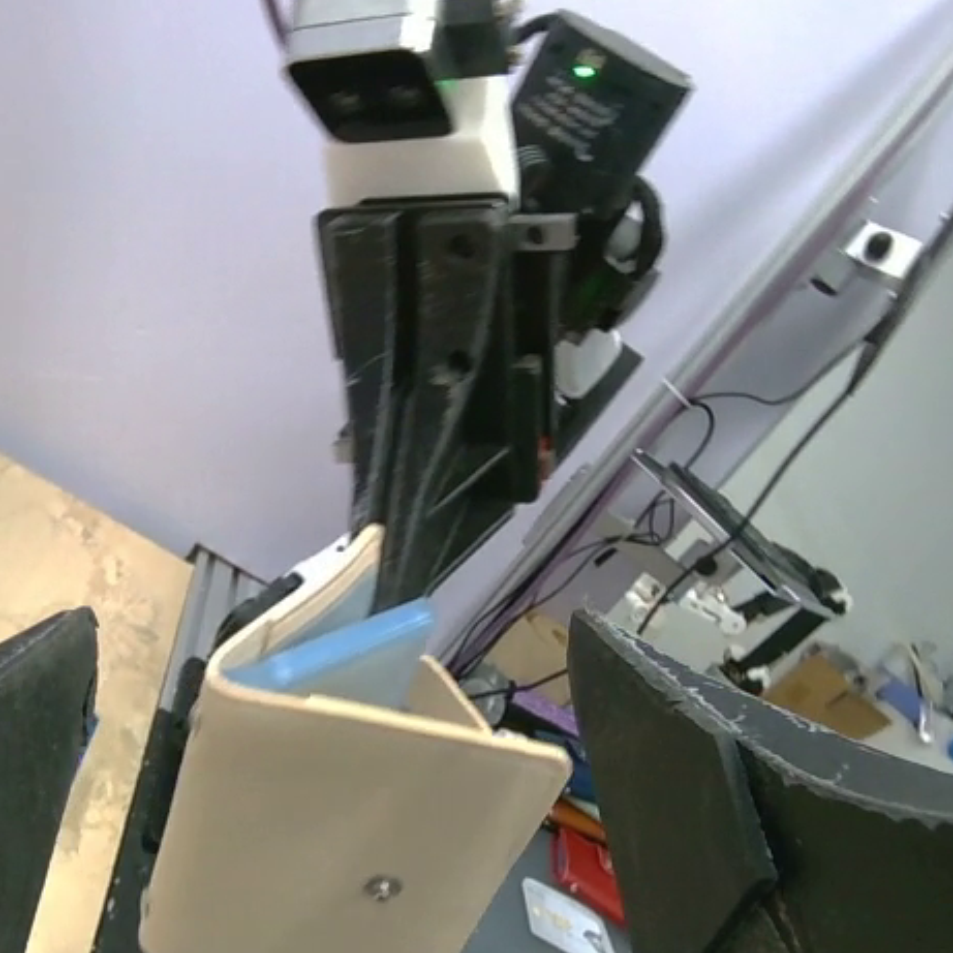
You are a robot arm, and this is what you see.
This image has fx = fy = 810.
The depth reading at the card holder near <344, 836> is 17 centimetres.
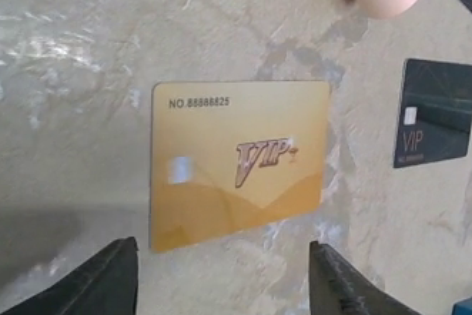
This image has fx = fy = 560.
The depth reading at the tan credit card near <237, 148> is 19 centimetres.
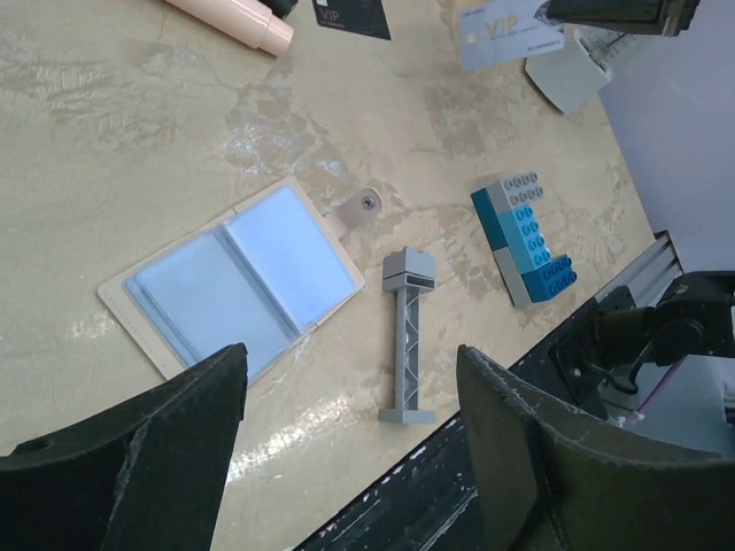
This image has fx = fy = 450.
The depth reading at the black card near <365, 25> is 43 centimetres.
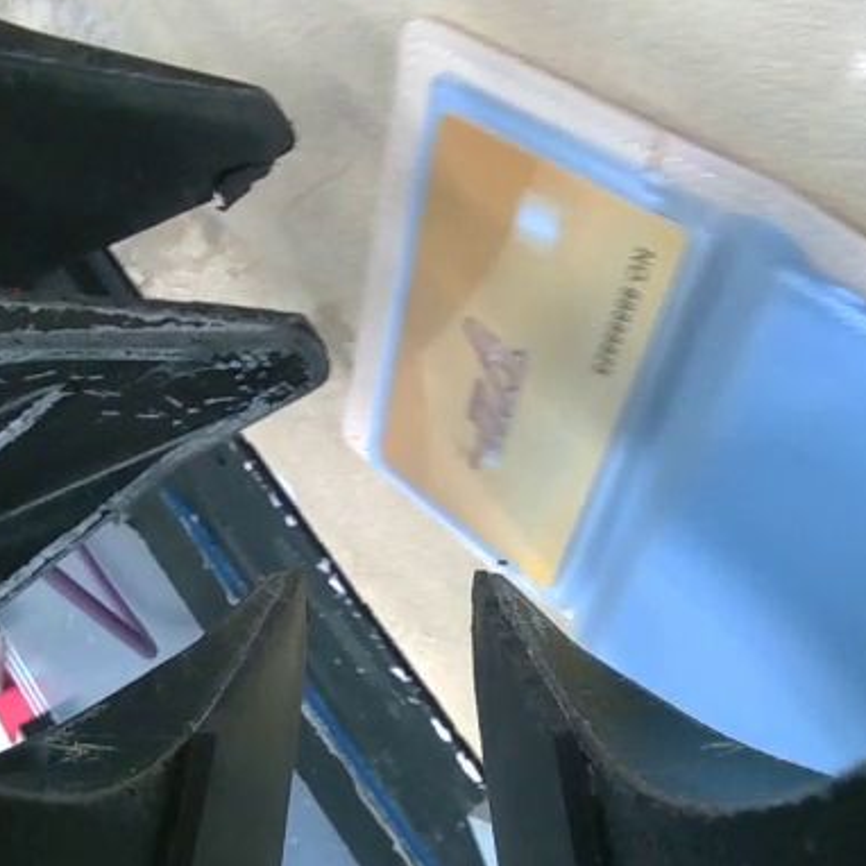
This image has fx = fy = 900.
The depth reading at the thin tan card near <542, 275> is 17 centimetres.
